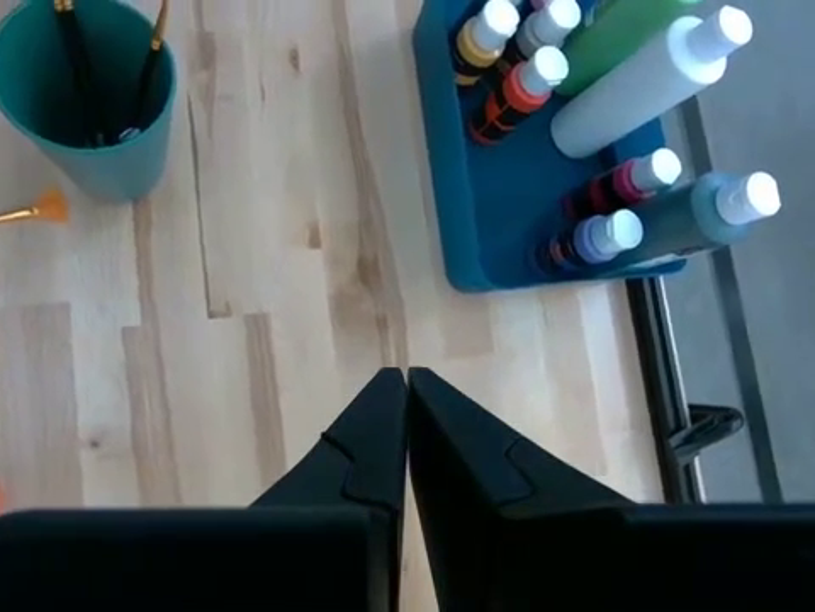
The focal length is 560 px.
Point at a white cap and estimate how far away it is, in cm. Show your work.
Pixel: (749, 201)
Endpoints: (741, 178), (754, 219)
Span in pixels = √((754 − 741)² + (219 − 178)²) = 43 px
Physical span ≈ 2.6 cm
Distance = focal length × physical span / span in pixels = 560 × 2.6 / 43 = 33.9 cm
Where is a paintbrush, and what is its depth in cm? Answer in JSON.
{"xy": [51, 204], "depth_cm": 36.9}
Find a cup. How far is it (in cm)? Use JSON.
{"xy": [116, 170], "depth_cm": 30.7}
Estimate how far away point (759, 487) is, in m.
1.570
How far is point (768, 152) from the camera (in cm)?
176.6
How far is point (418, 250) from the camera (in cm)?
44.0
